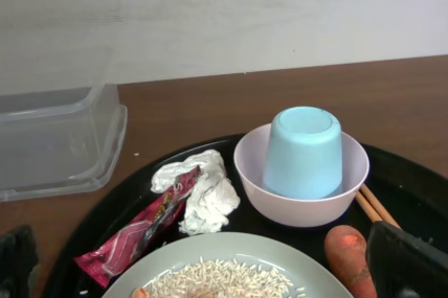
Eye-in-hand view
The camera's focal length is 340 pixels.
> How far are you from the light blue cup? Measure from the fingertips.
20.3 centimeters
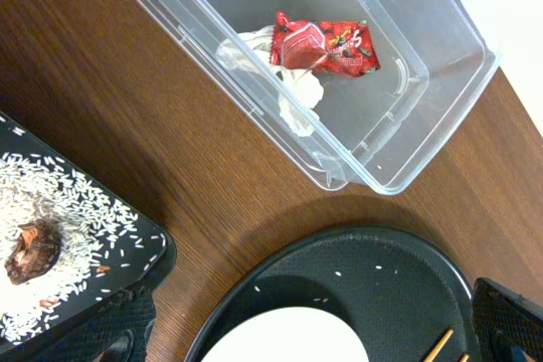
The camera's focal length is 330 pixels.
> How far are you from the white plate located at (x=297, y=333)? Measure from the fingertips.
25.7 centimeters
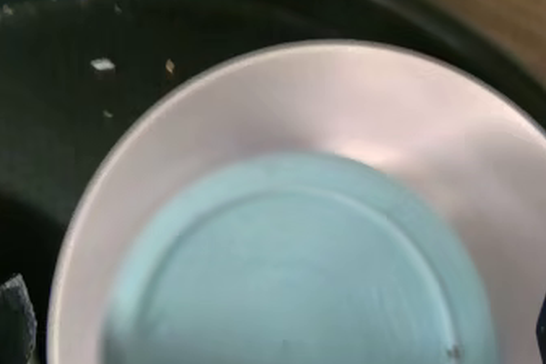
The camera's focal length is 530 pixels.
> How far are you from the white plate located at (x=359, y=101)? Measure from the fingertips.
5.6 centimeters
